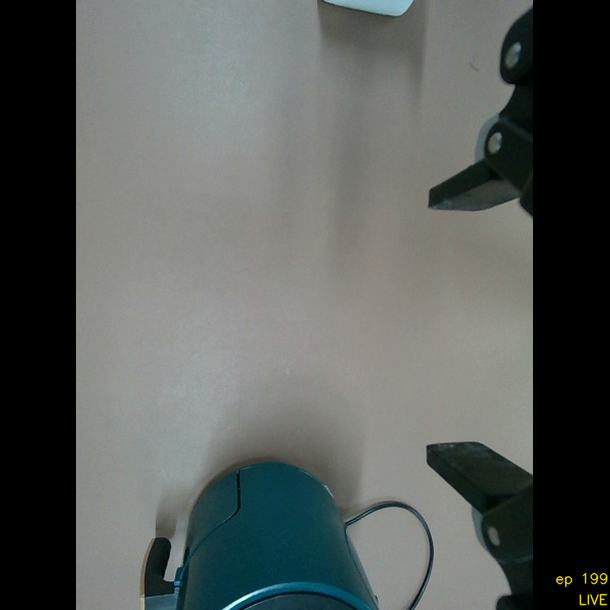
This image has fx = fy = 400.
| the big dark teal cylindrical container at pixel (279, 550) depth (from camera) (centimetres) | 40.2 |
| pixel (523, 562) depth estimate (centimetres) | 9.7 |
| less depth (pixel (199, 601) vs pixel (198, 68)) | pixel (199, 601) |
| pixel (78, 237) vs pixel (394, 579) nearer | pixel (78, 237) |
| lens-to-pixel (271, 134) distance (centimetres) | 58.5 |
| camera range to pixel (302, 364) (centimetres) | 60.7 |
